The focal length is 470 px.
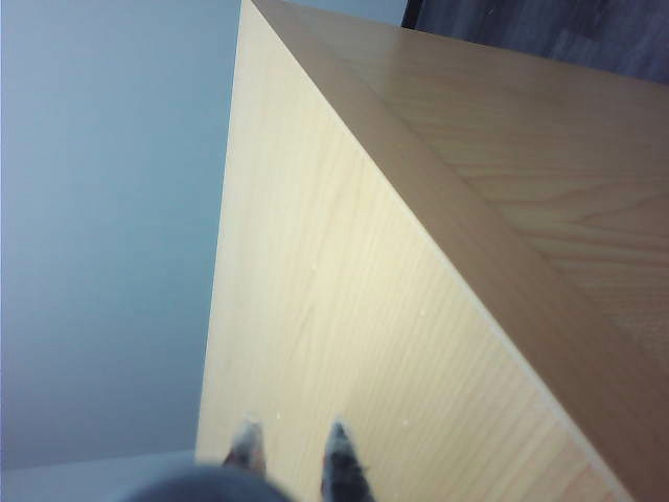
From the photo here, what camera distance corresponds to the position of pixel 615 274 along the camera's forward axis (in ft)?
0.48

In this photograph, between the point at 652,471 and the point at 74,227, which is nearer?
the point at 652,471

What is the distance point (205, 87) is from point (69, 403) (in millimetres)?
1538

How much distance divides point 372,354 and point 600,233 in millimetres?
92

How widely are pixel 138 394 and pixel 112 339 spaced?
15.87 inches

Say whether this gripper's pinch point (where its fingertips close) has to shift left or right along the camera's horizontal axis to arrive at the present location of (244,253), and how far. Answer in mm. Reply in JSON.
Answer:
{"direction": "left", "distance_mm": 80}

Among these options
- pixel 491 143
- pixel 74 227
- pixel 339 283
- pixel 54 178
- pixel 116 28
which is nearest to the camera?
pixel 339 283

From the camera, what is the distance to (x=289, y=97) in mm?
297

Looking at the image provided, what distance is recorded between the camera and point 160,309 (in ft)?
6.32

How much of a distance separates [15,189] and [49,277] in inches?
14.00

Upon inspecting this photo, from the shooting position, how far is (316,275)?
23.9 centimetres

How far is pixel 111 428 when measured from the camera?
2270mm

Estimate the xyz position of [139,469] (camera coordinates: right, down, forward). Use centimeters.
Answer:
(-103.0, 112.5, 245.0)

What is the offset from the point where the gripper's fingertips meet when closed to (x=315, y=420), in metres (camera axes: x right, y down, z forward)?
(-0.004, 0.047, 0.139)

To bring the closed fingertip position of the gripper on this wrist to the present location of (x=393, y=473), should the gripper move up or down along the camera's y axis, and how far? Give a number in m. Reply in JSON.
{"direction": "down", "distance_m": 0.038}

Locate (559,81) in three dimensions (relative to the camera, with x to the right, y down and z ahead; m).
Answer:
(0.201, -0.154, 0.438)

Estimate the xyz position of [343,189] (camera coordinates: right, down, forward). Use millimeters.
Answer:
(1, -26, 207)

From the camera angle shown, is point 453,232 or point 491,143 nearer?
point 453,232

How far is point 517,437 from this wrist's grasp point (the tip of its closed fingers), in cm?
5.0

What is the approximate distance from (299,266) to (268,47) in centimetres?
18.7

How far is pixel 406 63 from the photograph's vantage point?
0.34 metres

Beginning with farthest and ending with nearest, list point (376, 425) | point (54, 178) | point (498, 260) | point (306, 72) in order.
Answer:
point (54, 178), point (306, 72), point (376, 425), point (498, 260)

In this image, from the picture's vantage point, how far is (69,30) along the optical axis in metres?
1.28

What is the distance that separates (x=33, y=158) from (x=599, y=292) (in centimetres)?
165.4

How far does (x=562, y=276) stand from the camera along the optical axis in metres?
0.14

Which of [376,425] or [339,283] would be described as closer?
[376,425]

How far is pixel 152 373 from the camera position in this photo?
2149 mm
